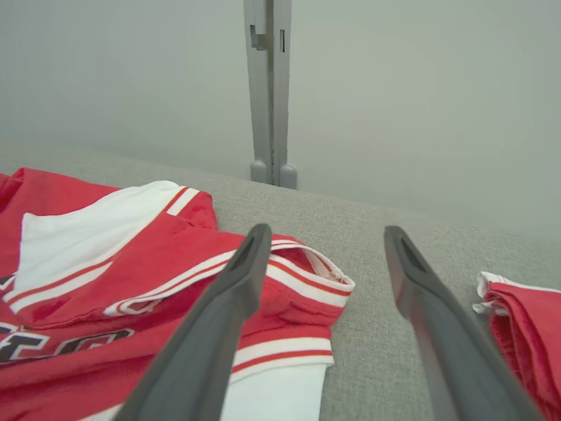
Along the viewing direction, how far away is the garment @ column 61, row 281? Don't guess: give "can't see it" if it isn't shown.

20.5 cm.

